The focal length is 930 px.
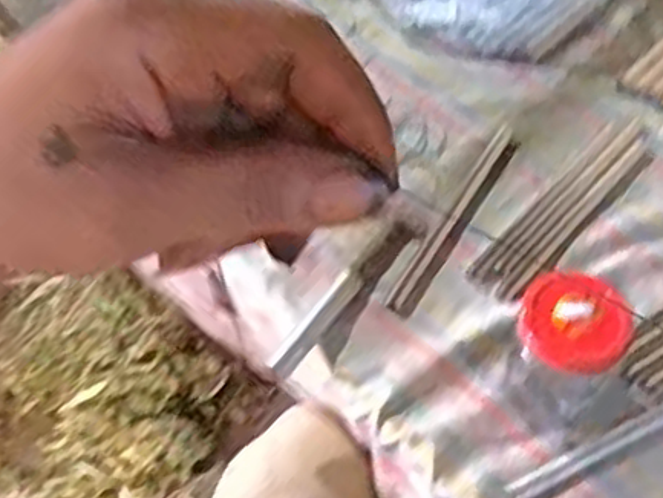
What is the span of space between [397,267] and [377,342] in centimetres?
6.4

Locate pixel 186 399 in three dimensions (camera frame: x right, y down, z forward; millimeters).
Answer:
(-177, 182, 1154)

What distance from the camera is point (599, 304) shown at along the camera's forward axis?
537mm

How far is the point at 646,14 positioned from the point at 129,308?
0.688m

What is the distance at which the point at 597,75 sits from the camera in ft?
2.545

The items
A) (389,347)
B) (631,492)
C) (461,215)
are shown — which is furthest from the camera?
(461,215)

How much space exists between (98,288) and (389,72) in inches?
20.60

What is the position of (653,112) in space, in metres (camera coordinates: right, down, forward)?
(0.263, -0.112, 0.743)

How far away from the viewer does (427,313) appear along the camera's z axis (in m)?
0.647

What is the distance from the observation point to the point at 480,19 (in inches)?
30.33

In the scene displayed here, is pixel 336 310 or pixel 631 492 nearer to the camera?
pixel 631 492

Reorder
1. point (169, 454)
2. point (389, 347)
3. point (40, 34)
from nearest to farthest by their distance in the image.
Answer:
point (40, 34) → point (389, 347) → point (169, 454)

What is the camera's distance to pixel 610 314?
0.534 metres

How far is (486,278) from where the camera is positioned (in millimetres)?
661

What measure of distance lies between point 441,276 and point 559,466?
15.8cm

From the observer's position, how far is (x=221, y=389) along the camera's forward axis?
116.4 centimetres

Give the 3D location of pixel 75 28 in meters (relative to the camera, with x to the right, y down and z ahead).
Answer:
(-0.061, -0.053, 0.222)

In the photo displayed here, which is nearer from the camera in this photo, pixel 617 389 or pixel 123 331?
pixel 617 389

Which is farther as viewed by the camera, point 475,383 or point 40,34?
point 475,383

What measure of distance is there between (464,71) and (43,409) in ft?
2.261

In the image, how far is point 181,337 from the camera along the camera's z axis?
3.782ft

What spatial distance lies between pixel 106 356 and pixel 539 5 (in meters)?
0.679

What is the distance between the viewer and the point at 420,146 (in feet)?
2.417
